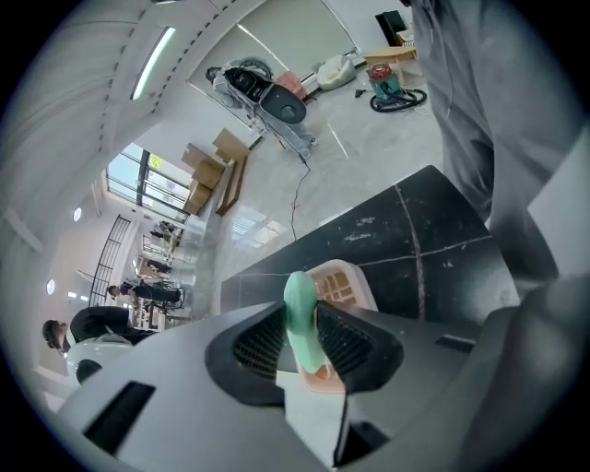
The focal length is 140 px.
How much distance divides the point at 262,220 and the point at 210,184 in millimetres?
2863

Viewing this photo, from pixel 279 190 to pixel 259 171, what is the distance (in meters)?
1.03

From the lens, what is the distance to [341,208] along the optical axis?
1.12 metres

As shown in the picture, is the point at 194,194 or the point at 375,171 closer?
the point at 375,171

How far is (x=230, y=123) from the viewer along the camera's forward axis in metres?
2.82

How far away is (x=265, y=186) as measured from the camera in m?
2.09

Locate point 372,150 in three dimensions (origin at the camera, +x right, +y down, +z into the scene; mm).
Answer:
(709, -795, 1109)

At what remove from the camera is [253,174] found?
257.9cm

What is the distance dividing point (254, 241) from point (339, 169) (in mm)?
1285

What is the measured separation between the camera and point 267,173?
2214 millimetres

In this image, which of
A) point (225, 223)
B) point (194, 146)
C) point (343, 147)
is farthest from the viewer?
point (194, 146)

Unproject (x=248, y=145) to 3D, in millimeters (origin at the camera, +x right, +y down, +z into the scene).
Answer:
(-1402, -2534, 3428)

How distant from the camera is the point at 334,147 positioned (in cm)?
144.4

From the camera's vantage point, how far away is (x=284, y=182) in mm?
1790

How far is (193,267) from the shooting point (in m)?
2.23

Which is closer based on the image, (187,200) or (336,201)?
(336,201)

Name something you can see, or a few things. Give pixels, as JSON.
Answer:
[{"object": "pale pink soap dish", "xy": [348, 282]}, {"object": "black table", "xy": [432, 230]}]

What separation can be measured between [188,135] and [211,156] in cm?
87.8
